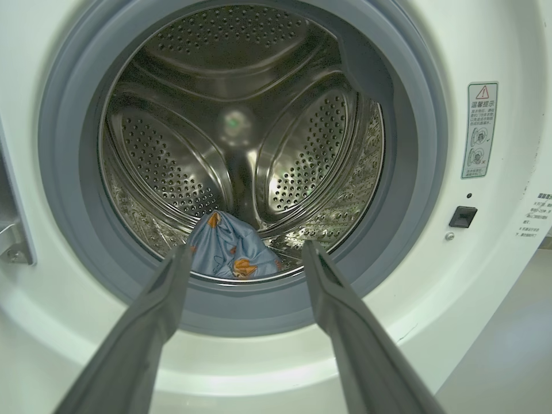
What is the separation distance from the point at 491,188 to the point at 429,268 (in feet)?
0.318

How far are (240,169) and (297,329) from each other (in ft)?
1.043

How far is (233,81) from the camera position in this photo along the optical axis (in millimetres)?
446

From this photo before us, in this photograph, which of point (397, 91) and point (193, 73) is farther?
point (193, 73)

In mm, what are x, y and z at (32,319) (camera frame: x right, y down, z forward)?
(-231, 107, 247)

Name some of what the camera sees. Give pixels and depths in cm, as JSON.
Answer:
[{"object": "perforated steel drum", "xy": [290, 143], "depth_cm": 54.5}]

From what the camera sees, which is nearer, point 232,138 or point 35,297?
point 35,297

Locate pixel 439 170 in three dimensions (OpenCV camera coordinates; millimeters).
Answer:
(137, -31, 250)

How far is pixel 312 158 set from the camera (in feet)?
1.883

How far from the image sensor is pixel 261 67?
441mm

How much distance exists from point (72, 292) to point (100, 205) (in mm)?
89

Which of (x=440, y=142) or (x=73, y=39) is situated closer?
(x=73, y=39)

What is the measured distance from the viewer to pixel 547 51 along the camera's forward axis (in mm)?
197

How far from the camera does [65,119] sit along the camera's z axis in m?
0.176

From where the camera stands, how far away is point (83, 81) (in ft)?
0.549

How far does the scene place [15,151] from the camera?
0.181 metres

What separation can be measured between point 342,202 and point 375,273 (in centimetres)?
26.5

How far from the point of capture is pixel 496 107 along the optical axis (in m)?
0.229
